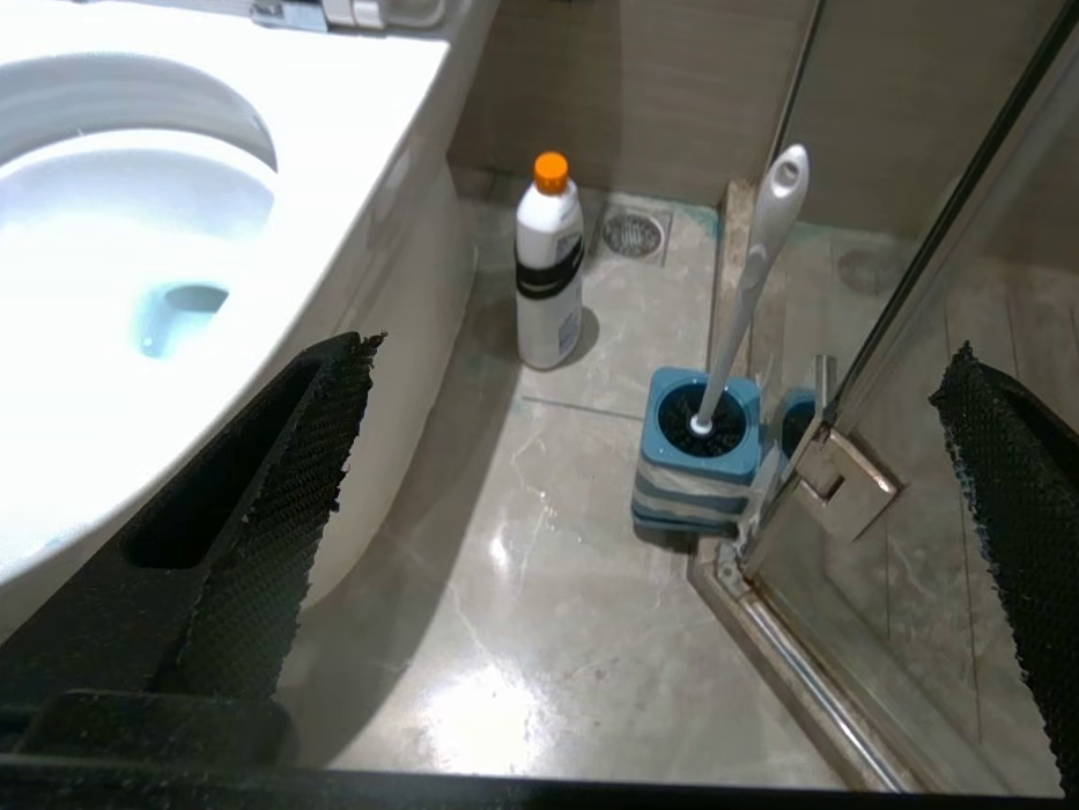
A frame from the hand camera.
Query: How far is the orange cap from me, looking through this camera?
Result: 681 millimeters
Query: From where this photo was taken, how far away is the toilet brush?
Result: 636 millimeters
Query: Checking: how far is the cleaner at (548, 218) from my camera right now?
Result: 696 millimeters
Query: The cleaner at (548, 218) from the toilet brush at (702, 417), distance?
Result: 235 millimeters
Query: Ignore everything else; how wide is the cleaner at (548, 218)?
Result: 66 millimeters
